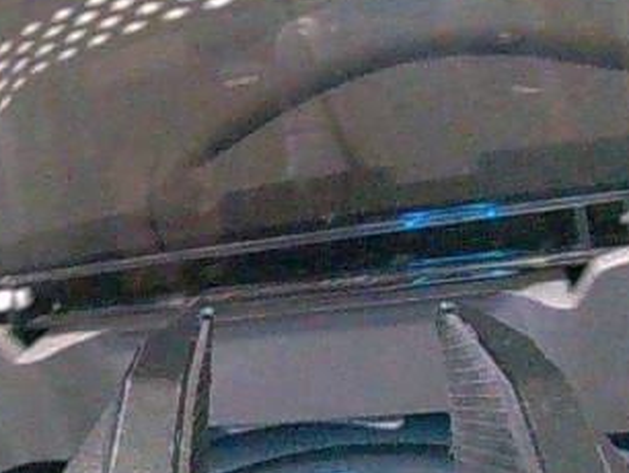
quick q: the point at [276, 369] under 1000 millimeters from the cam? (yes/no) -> Yes.
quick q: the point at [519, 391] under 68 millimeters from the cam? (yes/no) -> No.
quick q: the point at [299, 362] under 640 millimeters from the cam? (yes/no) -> Yes.
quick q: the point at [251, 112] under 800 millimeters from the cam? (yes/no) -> Yes.
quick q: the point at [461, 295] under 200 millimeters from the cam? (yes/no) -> No.
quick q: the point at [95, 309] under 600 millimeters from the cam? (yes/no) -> Yes.
